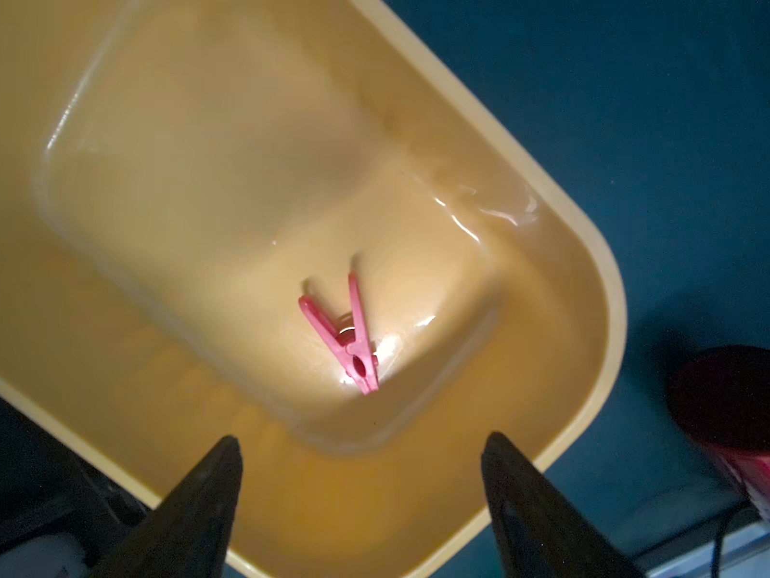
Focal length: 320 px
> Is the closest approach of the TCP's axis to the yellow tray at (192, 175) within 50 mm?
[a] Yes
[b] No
[b]
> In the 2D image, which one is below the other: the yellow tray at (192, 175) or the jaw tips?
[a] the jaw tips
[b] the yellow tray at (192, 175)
[a]
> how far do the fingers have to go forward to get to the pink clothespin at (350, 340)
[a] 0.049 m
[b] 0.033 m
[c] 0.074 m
[c]
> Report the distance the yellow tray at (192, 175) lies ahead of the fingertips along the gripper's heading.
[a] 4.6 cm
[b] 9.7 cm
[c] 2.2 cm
[b]
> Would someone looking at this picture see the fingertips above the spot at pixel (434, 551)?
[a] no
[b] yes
[b]
